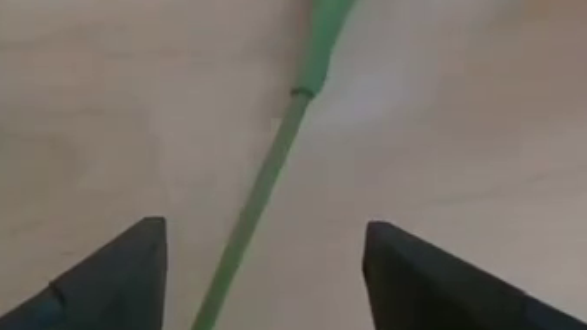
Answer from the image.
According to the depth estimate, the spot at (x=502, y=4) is 187 mm from the camera.
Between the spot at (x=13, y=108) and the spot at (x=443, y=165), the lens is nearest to the spot at (x=13, y=108).
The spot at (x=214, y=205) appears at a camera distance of 144 mm.
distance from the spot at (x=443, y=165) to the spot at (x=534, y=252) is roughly 36 mm
